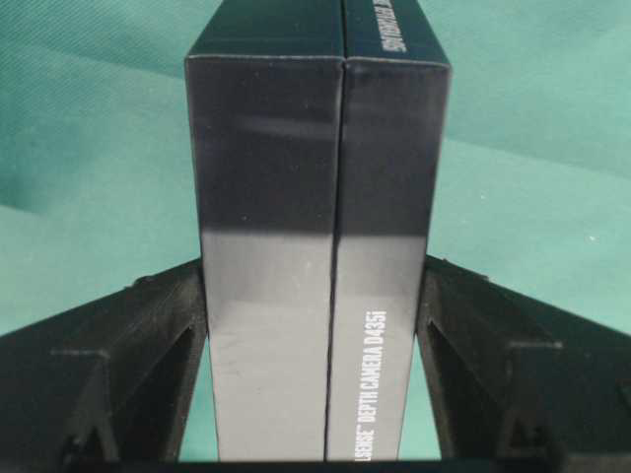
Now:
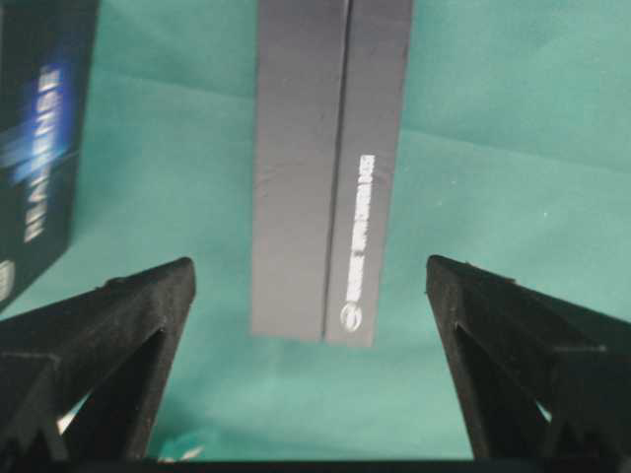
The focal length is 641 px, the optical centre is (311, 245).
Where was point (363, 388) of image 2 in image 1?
hidden
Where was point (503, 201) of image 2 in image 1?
[541, 220]
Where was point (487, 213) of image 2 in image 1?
[522, 233]
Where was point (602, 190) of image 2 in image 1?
out of view
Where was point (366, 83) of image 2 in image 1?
hidden
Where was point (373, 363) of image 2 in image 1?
hidden
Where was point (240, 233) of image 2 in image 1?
hidden
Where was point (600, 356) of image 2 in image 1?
on the gripper
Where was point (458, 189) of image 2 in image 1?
[488, 206]
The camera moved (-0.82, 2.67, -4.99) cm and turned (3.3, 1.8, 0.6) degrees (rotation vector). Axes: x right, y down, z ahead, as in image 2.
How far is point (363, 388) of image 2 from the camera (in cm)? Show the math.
In image 1: hidden, so can't triangulate
Estimated depth ≈ 38.4 cm
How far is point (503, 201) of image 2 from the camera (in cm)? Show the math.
In image 1: (541, 220)
Lens distortion: small
Corrected for the turn = (541, 220) rotated by (-3.3, -1.8, -0.6) degrees = (518, 255)
Shift in y = 255 - 201 = 54 px
Pixels from centre = 255 - 245 = 10 px
Depth = (focal length · move down - pixels from centre · move ahead) / shift = (641 · 2.67 - 10 · (-4.99)) / 54 = (1711.47 - (-49.9)) / 54 = 1761.37 / 54 = 32.6 cm
